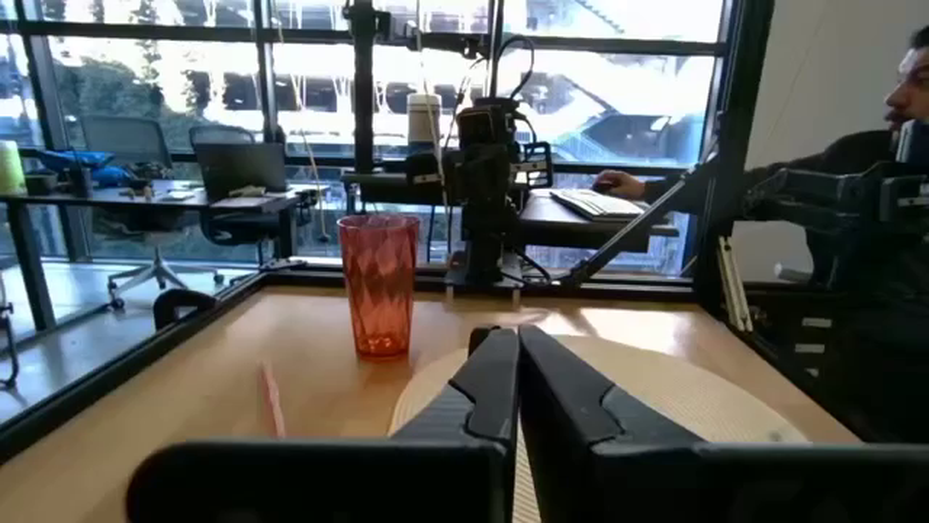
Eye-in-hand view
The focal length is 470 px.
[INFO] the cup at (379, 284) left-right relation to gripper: left
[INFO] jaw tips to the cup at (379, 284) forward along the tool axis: 38.1 centimetres
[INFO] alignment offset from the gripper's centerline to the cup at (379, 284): left 10.9 centimetres; down 13.9 centimetres
